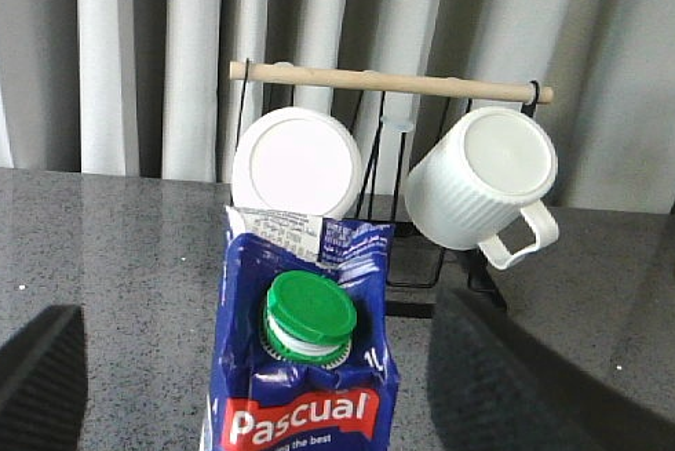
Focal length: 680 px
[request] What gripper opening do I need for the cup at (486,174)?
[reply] 9.9 centimetres
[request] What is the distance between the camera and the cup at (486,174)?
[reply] 45.4 centimetres
